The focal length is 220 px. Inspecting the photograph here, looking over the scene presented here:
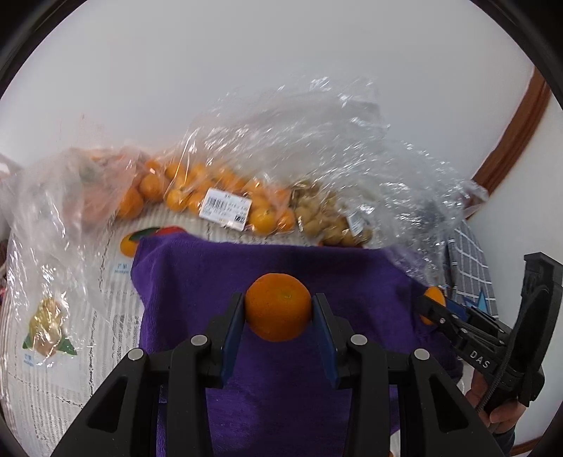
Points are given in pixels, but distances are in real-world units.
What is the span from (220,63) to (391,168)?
0.257 metres

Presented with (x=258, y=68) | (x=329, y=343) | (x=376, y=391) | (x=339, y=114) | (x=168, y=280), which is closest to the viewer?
(x=376, y=391)

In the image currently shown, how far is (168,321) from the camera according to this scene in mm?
154

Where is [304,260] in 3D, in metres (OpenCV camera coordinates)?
(0.029, 0.017, 0.231)

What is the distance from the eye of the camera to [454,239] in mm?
296

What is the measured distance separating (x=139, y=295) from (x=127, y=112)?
24.2 centimetres

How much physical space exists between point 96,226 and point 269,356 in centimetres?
22.0

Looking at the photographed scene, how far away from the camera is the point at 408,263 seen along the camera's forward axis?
26.0cm

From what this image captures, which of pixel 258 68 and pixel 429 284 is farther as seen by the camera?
pixel 429 284

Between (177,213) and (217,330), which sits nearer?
(217,330)

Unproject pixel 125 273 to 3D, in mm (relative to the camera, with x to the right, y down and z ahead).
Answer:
(-160, 30, 184)

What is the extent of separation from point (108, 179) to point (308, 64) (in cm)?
27.7

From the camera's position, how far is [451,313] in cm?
14.4

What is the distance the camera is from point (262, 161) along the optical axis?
0.263 m

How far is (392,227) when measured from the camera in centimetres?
27.3

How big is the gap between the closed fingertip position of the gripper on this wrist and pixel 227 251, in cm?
8.9

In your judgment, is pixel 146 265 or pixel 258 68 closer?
pixel 146 265

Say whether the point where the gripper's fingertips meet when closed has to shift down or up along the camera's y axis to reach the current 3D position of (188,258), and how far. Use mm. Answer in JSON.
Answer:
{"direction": "up", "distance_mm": 22}

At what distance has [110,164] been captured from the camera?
0.612 ft

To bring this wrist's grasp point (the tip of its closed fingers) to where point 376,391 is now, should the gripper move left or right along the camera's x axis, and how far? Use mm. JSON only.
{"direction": "right", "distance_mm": 30}

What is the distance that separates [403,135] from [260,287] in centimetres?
37.4

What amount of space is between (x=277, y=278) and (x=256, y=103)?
22.3cm

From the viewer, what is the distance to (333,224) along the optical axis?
0.274 meters

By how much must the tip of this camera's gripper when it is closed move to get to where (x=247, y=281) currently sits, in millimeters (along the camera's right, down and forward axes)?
(-30, 3, 84)

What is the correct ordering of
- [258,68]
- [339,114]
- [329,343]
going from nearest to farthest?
1. [329,343]
2. [258,68]
3. [339,114]

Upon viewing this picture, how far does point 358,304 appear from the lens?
0.236m

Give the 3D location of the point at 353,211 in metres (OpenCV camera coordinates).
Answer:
(0.100, -0.044, 0.270)
